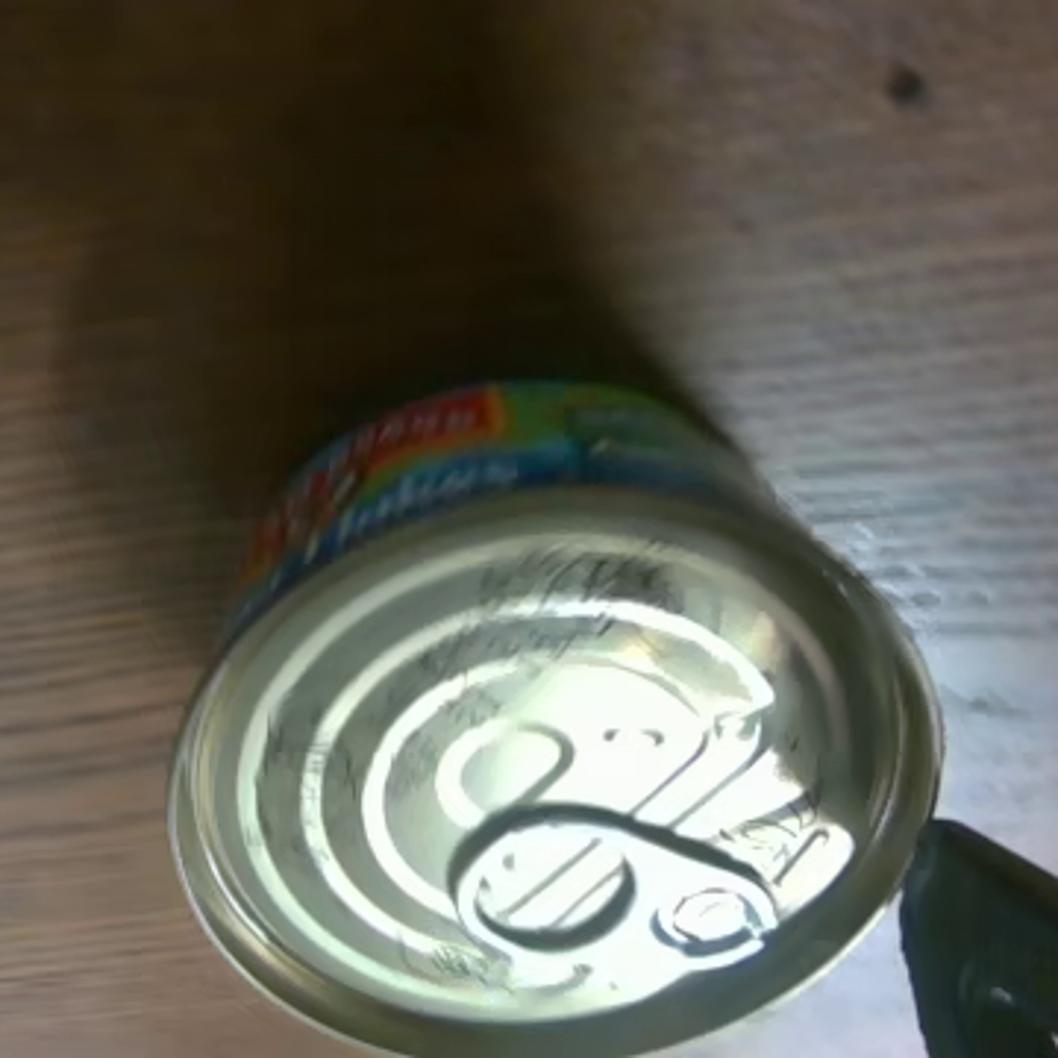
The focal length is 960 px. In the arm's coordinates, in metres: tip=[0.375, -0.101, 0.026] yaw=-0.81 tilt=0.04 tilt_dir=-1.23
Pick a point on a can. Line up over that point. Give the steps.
Can: pixel (556, 774)
Spot straight below the gripper: (412, 857)
Error right in the picture ~ 0.014 m
Error up in the picture ~ 0.010 m
Picture right, in the arm's axes = (cos(yaw), sin(yaw)) = (cos(-0.81), sin(-0.81)) = (0.689, -0.724)
Picture up, in the arm's axes = (-sin(yaw), cos(yaw)) = (0.724, 0.689)
Move = error right * picture right + error up * picture up = 0.014 * (0.689, -0.724) + 0.010 * (0.724, 0.689) = (0.017, -0.003) m
Goal = tip + move = (0.375, -0.101) + (0.017, -0.003) = (0.392, -0.104) m
Distance to move = sqrt(0.017**2 + (-0.003)**2) = 0.017 m
Lined up before moving (within 0.02 m)? 0.017 < 0.02, so yes
